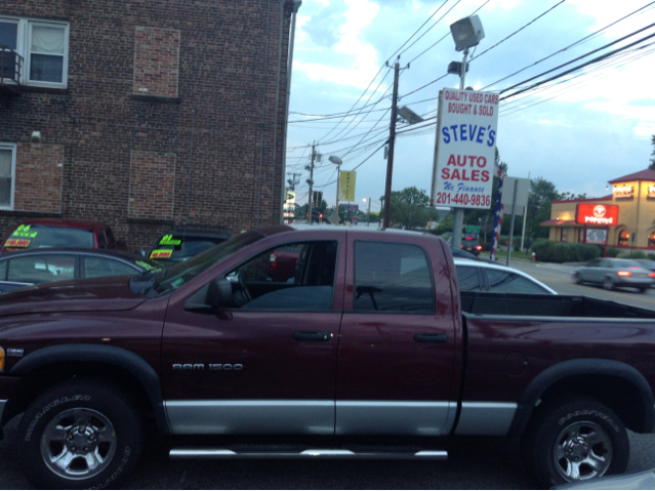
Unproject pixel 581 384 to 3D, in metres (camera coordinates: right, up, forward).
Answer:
(1.89, -1.03, 4.14)

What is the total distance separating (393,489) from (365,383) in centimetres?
84

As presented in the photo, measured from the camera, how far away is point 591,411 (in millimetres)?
3931

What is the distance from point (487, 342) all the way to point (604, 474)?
1309 mm

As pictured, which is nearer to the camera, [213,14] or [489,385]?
[489,385]

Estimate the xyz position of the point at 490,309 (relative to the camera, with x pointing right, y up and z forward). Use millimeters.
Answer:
(1572, -613, 5384)

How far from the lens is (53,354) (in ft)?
11.3

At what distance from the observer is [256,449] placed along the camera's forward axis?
3.62 m

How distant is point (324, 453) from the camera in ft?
11.8

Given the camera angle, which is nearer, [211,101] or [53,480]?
[53,480]

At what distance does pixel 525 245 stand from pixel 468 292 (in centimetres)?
7488

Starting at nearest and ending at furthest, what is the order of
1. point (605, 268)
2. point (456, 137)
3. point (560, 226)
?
1. point (456, 137)
2. point (605, 268)
3. point (560, 226)

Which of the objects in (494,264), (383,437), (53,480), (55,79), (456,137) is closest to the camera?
(53,480)

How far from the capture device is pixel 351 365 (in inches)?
146

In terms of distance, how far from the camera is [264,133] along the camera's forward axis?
1534cm

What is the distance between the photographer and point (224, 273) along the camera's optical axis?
12.4ft

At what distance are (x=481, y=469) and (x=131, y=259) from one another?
4.69 metres

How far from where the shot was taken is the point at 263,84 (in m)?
15.2

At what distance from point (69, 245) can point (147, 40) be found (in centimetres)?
792

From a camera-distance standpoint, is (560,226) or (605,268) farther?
(560,226)

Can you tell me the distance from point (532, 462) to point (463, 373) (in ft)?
2.80

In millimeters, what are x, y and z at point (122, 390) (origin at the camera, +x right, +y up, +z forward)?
(-1352, -953, 3678)

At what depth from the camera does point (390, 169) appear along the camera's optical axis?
24424mm
